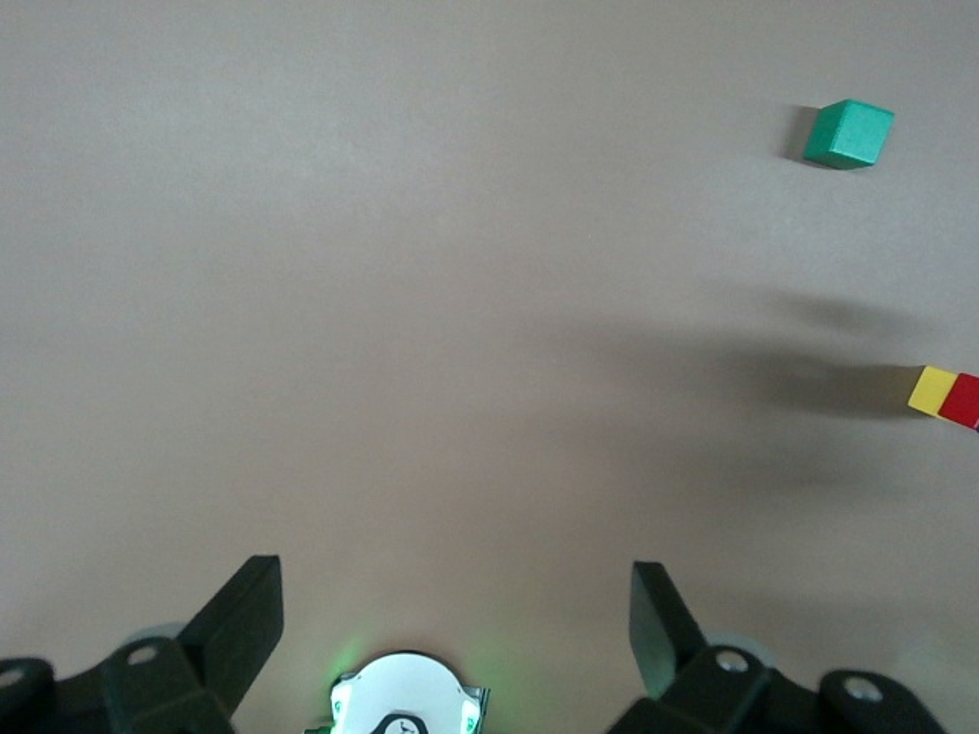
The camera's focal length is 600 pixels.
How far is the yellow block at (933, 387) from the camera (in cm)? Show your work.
Physical size ≈ 5.0 cm
Opposite edges: (922, 412), (941, 370)
Size in the image = √((941 − 922)² + (412 − 370)²) = 46 px
Depth = focal length × physical size / size in the image = 600 × 5.0 / 46 = 65.2 cm
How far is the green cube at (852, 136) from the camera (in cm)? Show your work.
Physical size ≈ 6.5 cm
Opposite edges: (815, 124), (881, 146)
Size in the image = √((881 − 815)² + (146 − 124)²) = 70 px
Depth = focal length × physical size / size in the image = 600 × 6.5 / 70 = 55.7 cm
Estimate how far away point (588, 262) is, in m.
0.630
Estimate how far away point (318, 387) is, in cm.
65.6
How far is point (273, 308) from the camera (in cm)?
63.3
